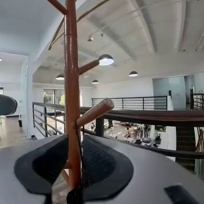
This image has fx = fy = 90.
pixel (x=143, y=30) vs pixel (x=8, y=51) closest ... pixel (x=8, y=51)
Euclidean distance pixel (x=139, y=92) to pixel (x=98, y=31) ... 4.00 meters
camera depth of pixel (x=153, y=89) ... 4.80 meters
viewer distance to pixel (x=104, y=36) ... 2.78 meters
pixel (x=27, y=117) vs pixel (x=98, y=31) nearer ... pixel (x=27, y=117)
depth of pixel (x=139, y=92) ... 5.24 meters
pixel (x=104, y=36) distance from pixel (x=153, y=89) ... 3.77 meters
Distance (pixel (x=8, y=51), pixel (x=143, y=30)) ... 4.47 meters
